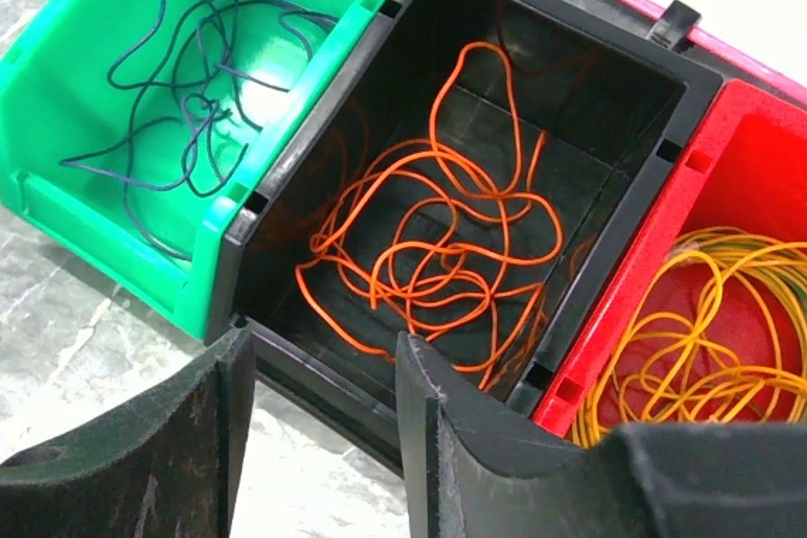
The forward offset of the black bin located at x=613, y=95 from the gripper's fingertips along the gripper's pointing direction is 12.3 centimetres.
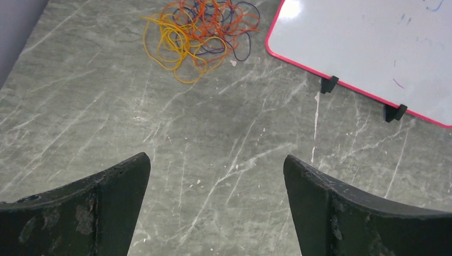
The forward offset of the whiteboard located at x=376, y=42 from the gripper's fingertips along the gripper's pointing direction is 29.9 centimetres.
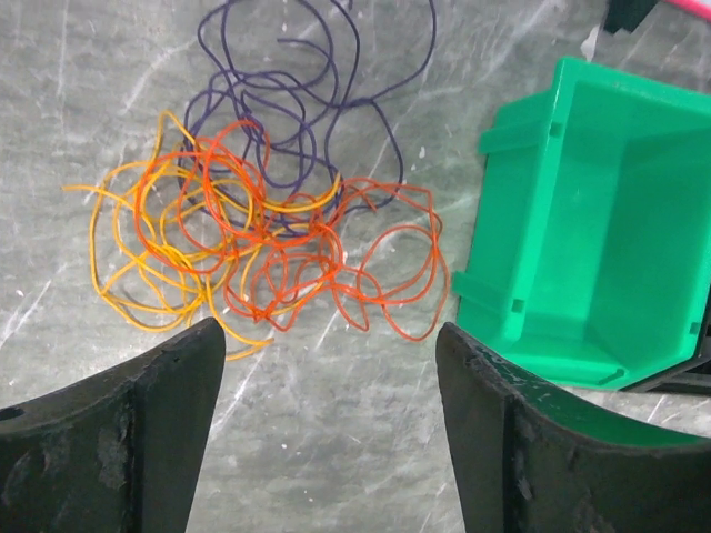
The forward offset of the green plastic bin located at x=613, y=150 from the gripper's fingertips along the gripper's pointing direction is 18.5 centimetres.
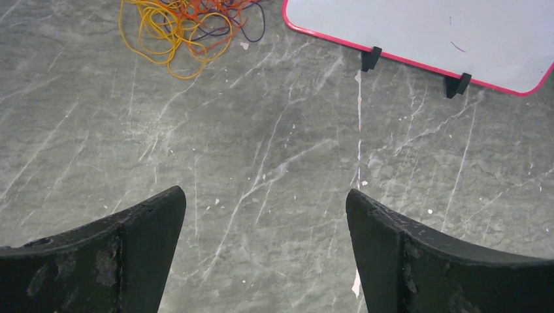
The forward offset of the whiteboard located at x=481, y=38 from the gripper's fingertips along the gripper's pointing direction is 31.5 centimetres.
